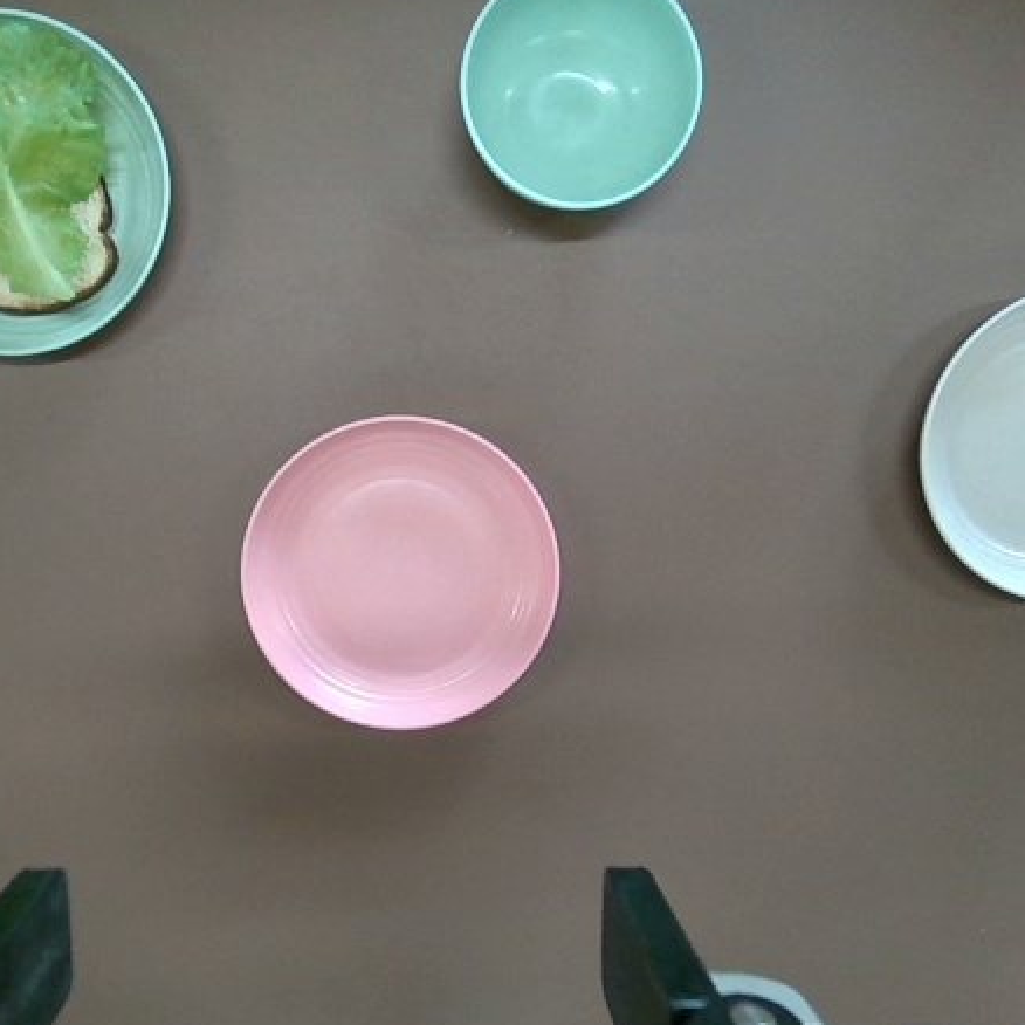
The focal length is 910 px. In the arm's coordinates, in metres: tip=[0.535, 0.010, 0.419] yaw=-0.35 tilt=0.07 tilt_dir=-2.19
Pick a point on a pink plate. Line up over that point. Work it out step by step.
Pink plate: pixel (401, 558)
Going straight down, the gripper lands at: (392, 541)
Offset right in the image ≈ 0.006 m
Offset up in the image ≈ -0.011 m
Image right, in the arm's axes = (cos(yaw), sin(yaw)) = (cos(-0.35), sin(-0.35)) = (0.939, -0.343)
Image up, in the arm's axes = (-sin(yaw), cos(yaw)) = (0.343, 0.939)
Move = offset right × image right + offset up × image up = 0.006 × (0.939, -0.343) + (-0.011) × (0.343, 0.939) = (0.002, -0.012) m
New position = tip + move = (0.535, 0.010) + (0.002, -0.012) = (0.537, -0.002) m
Distance to move = √(0.002² + (-0.012)²) = 0.012 m
Lined up before moving (within 0.02 m)? 0.012 < 0.02, so yes
